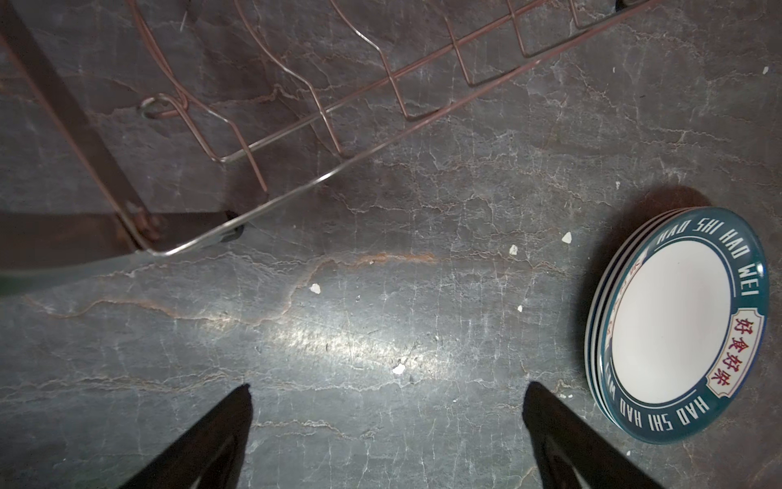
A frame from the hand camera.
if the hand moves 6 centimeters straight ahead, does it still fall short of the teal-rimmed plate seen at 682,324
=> Yes.
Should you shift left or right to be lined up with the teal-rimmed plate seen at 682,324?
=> Pretty sure it's right.
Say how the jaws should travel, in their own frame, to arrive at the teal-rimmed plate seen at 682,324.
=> Move the gripper 26.1 centimeters to the right, 8.0 centimeters down and 12.1 centimeters forward.
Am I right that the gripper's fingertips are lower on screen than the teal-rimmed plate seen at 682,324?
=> Yes.
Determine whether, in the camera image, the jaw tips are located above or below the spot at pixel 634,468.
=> In the camera image, the jaw tips are above the spot at pixel 634,468.
